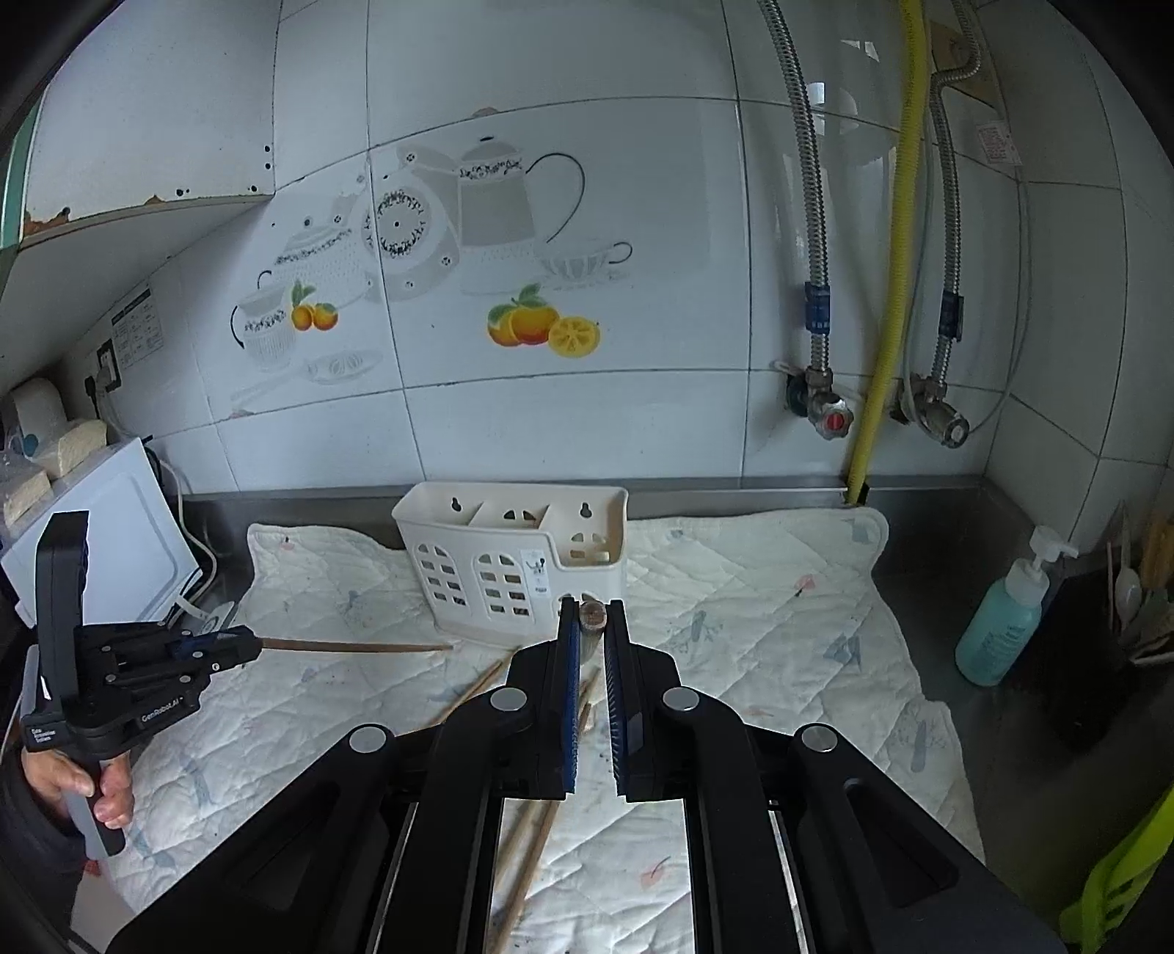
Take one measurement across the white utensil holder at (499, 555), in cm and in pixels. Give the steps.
Actual size ≈ 15.0 cm
Opposite edges: (505, 646), (510, 483)
Size in pixels = √((510 − 505)² + (646 − 483)²) = 163 px
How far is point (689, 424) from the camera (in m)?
0.409
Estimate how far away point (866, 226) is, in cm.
28.5
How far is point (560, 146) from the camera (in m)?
0.288
